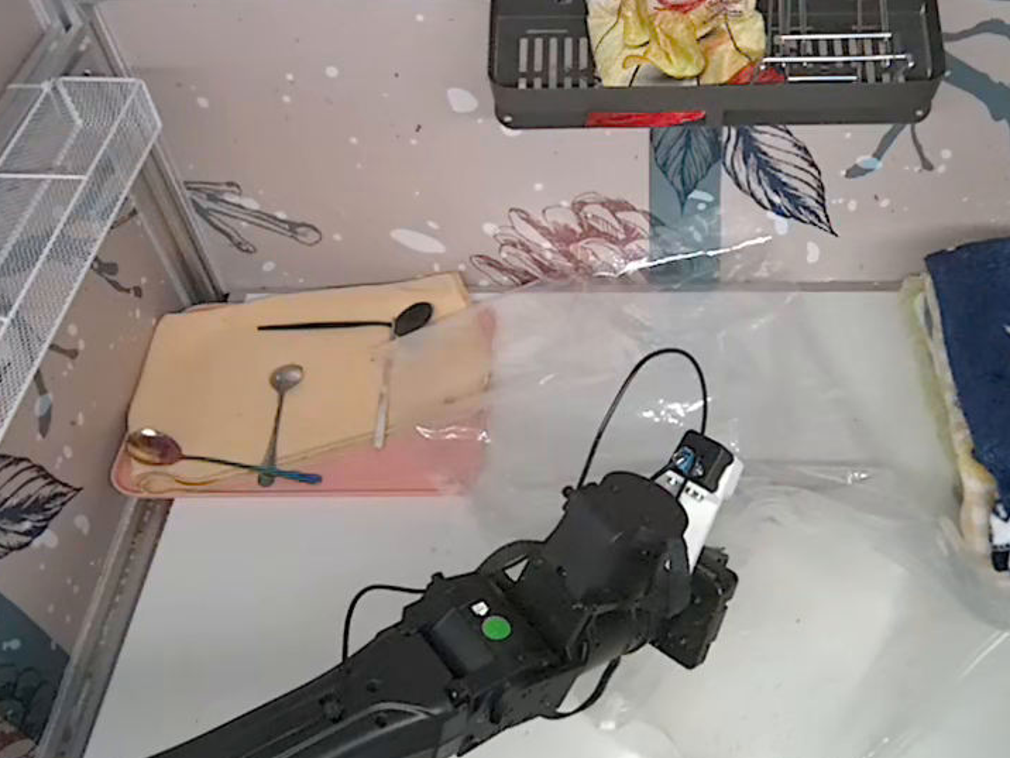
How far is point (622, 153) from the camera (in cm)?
116.4
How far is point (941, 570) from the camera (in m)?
0.937
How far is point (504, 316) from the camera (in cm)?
120.3
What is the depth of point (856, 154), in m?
1.168
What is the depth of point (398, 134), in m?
1.135
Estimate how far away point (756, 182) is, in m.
1.193
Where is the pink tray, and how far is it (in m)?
(371, 384), 1.146 m
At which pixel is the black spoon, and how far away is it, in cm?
(411, 318), 120.6 cm
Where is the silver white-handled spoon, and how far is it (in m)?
(391, 342), 1.170 m
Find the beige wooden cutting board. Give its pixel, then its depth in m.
(377, 359), 1.167 m
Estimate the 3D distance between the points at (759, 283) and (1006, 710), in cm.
56.6
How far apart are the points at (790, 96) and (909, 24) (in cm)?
13.8
